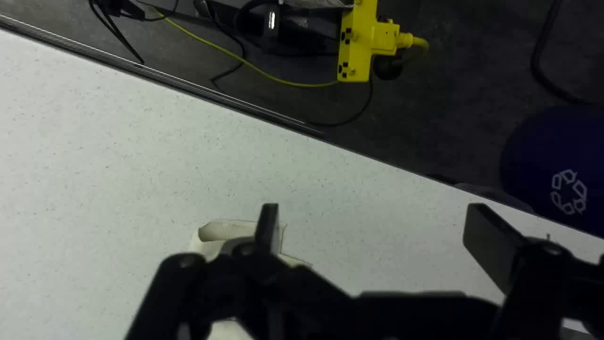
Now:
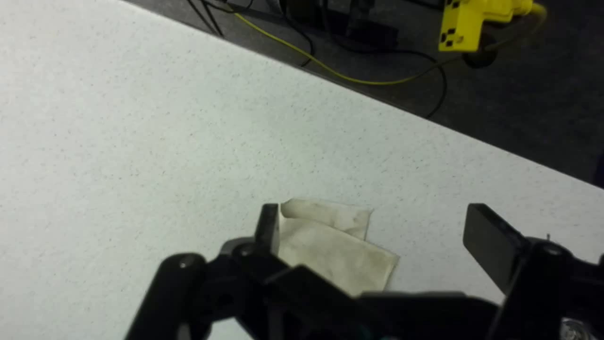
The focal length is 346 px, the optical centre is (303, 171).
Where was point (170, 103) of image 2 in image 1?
[82, 138]
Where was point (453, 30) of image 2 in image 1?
[346, 64]
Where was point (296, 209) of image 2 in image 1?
[215, 231]
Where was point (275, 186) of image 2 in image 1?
[194, 211]
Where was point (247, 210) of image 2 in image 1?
[169, 235]
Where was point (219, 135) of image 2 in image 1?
[135, 166]
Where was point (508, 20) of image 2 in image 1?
[393, 53]
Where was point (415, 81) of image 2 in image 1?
[344, 83]
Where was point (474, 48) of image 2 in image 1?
[365, 79]
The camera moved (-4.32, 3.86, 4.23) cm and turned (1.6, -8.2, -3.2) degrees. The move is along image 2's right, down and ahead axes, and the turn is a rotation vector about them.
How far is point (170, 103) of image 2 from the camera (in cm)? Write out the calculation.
In image 1: (82, 138)
Lens distortion: small
Corrected for the turn = (82, 138) rotated by (-1.6, 8.2, 3.2) degrees = (148, 140)
Parallax in y = 140 - 103 = 37 px
Pixels from centre = 140 - 171 = -31 px
Depth = (focal length * move down - pixels from centre * move ahead) / parallax = (346 * 3.86 - (-31) * 4.23) / 37 = (1335.56 - (-131.13)) / 37 = 1466.69 / 37 = 39.6 cm
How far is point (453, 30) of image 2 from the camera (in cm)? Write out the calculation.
In image 1: (346, 64)
Lens distortion: small
Corrected for the turn = (346, 64) rotated by (-1.6, 8.2, 3.2) degrees = (403, 76)
Parallax in x = 403 - 453 = -50 px
Pixels from centre = 403 - 303 = 100 px
Depth = (focal length * move right - pixels from centre * move ahead) / parallax = (346 * (-4.32) - 100 * 4.23) / (-50) = (-1494.72 - 423) / (-50) = -1917.72 / (-50) = 38.4 cm
